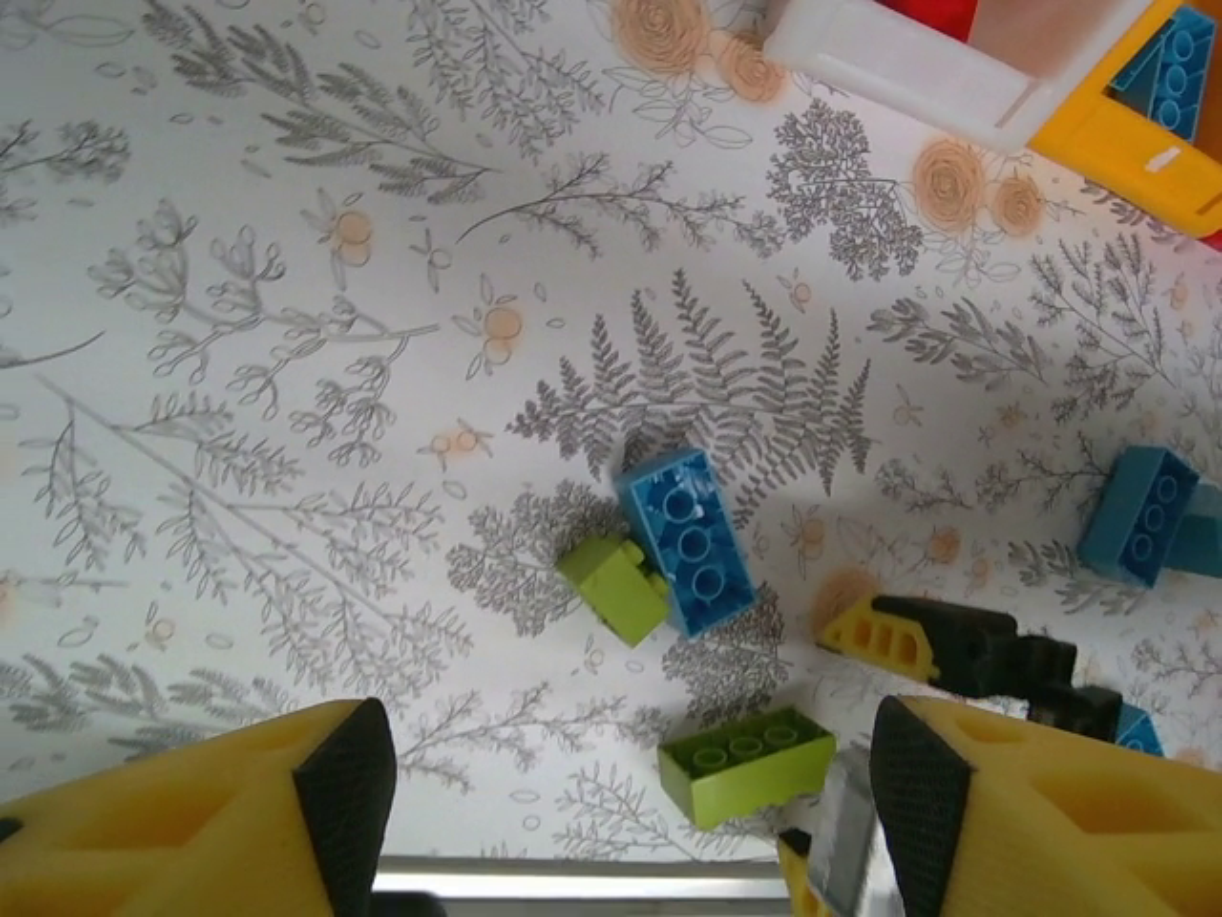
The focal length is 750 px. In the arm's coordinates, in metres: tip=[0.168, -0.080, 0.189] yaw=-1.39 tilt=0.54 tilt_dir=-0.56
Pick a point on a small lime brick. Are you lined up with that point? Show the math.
Small lime brick: pixel (615, 587)
Spot straight below the gripper: (436, 529)
Error right in the picture ~ 0.055 m
Error up in the picture ~ -0.019 m
Picture right, in the arm's axes = (cos(yaw), sin(yaw)) = (cos(-1.39), sin(-1.39)) = (0.180, -0.984)
Picture up, in the arm's axes = (-sin(yaw), cos(yaw)) = (0.984, 0.180)
Move = error right * picture right + error up * picture up = 0.055 * (0.180, -0.984) + (-0.019) * (0.984, 0.180) = (-0.009, -0.058) m
Target = tip + move = (0.168, -0.080) + (-0.009, -0.058) = (0.159, -0.138) m
Distance to move = sqrt((-0.009)**2 + (-0.058)**2) = 0.059 m
Lined up (within 0.02 m)? 0.059 >= 0.02, so no
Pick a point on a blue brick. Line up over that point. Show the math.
Blue brick: pixel (688, 541)
Spot straight below the gripper: (436, 529)
Error right in the picture ~ 0.091 m
Error up in the picture ~ -0.009 m
Picture right, in the arm's axes = (cos(yaw), sin(yaw)) = (cos(-1.39), sin(-1.39)) = (0.180, -0.984)
Picture up, in the arm's axes = (-sin(yaw), cos(yaw)) = (0.984, 0.180)
Move = error right * picture right + error up * picture up = 0.091 * (0.180, -0.984) + (-0.009) * (0.984, 0.180) = (0.008, -0.091) m
Target = tip + move = (0.168, -0.080) + (0.008, -0.091) = (0.176, -0.171) m
Distance to move = sqrt(0.008**2 + (-0.091)**2) = 0.091 m
Lined up already (within 0.02 m)? 0.091 >= 0.02, so no
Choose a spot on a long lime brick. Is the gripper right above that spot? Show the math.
Long lime brick: pixel (745, 767)
Spot straight below the gripper: (436, 529)
Error right in the picture ~ 0.106 m
Error up in the picture ~ -0.094 m
Picture right, in the arm's axes = (cos(yaw), sin(yaw)) = (cos(-1.39), sin(-1.39)) = (0.180, -0.984)
Picture up, in the arm's axes = (-sin(yaw), cos(yaw)) = (0.984, 0.180)
Move = error right * picture right + error up * picture up = 0.106 * (0.180, -0.984) + (-0.094) * (0.984, 0.180) = (-0.073, -0.121) m
Target = tip + move = (0.168, -0.080) + (-0.073, -0.121) = (0.095, -0.201) m
Distance to move = sqrt((-0.073)**2 + (-0.121)**2) = 0.141 m
Lined up (within 0.02 m)? 0.141 >= 0.02, so no
